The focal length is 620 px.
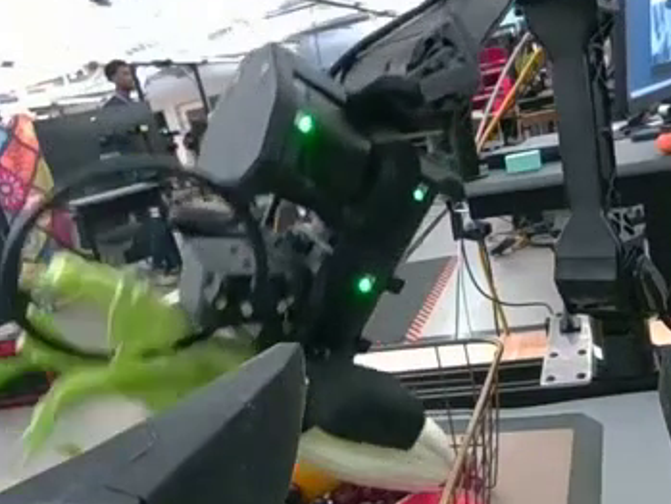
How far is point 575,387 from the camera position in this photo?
576 millimetres

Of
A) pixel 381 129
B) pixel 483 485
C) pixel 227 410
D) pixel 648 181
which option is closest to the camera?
pixel 227 410

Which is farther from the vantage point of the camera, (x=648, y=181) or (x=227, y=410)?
(x=648, y=181)

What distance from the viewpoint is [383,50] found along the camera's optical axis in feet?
1.16

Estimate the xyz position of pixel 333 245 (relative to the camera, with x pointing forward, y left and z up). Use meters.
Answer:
(0.334, 0.000, 0.003)

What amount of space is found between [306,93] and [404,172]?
6.7 cm

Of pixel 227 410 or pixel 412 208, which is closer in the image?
pixel 227 410

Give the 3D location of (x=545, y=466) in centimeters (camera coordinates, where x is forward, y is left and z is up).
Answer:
(49.7, -17.5, -18.0)

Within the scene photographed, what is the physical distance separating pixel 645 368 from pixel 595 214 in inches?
6.28

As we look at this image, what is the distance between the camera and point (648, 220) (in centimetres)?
92.6

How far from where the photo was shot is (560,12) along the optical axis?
0.50m

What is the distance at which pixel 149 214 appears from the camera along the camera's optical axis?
4377mm

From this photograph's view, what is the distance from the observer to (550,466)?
0.49 metres

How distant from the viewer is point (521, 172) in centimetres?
108.6

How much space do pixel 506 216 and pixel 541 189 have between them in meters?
0.08

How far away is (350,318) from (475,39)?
0.19m

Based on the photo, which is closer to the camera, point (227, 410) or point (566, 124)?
point (227, 410)

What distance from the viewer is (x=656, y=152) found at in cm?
93.8

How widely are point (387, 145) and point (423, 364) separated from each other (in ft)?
1.28

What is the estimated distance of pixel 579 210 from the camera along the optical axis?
20.92 inches

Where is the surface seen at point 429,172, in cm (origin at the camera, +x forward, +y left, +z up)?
(34.4, -5.3, 4.4)

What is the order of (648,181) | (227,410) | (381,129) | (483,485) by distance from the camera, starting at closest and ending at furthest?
(227,410)
(381,129)
(483,485)
(648,181)

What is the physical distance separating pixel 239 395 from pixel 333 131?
0.25 meters
